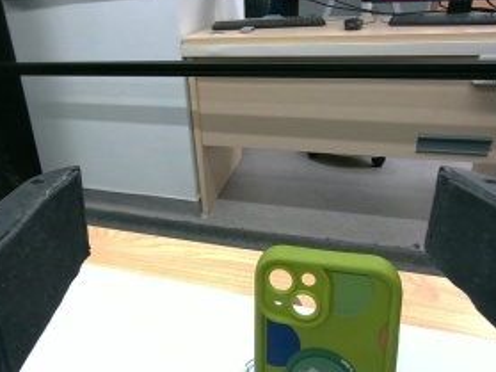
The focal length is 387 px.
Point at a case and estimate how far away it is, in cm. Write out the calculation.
Pixel: (326, 312)
Edges: (255, 308), (401, 308)
Apparent size = 401 - 255 = 146 px
Actual size: about 7.5 cm
Depth = focal length * actual size / apparent size = 387 * 7.5 / 146 = 19.9 cm
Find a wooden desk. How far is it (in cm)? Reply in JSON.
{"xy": [379, 96], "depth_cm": 126.4}
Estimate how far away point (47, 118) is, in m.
1.704
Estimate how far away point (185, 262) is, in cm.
46.3
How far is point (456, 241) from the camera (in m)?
0.089
